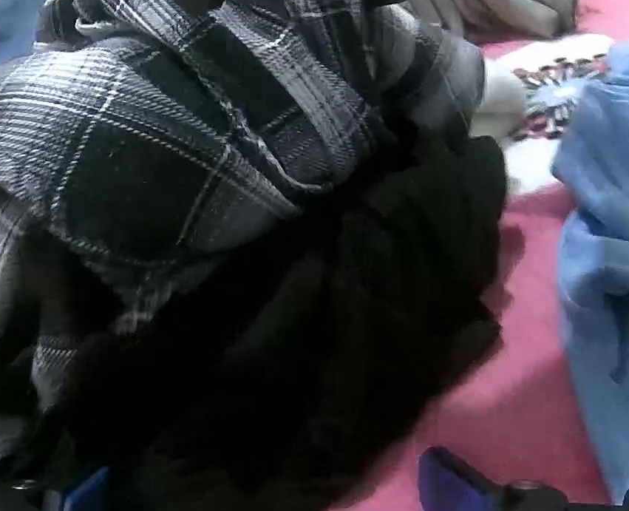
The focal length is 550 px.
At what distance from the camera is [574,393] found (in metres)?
0.131

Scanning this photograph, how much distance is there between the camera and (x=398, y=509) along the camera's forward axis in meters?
0.125

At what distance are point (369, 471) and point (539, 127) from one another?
0.667 feet

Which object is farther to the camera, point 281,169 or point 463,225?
point 463,225

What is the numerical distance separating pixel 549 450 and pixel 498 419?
1.8cm

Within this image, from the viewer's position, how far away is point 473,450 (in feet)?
0.429

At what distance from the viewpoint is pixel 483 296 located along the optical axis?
0.586ft

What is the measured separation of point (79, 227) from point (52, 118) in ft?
0.085

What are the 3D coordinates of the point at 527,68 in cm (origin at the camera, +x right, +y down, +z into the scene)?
(14.4, -13.0, 34.2)

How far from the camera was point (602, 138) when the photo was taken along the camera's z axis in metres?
0.191

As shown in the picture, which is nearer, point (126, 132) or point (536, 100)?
point (126, 132)

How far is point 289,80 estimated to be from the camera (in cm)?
14.3

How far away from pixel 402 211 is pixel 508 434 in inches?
2.71

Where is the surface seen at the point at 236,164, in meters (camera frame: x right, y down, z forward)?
(-0.019, -0.022, 0.131)

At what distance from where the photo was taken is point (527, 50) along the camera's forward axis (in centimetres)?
37.3

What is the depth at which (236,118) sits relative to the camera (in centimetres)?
13.4

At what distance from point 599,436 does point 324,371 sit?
0.240 feet

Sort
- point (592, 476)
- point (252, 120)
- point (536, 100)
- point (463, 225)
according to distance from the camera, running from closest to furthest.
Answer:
point (592, 476) < point (252, 120) < point (463, 225) < point (536, 100)

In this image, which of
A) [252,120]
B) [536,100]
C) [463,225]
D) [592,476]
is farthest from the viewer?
[536,100]

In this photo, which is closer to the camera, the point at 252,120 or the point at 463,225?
the point at 252,120

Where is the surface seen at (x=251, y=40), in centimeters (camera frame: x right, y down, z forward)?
(-1.6, -5.7, 13.8)

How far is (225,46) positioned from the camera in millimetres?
134

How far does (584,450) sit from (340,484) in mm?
65
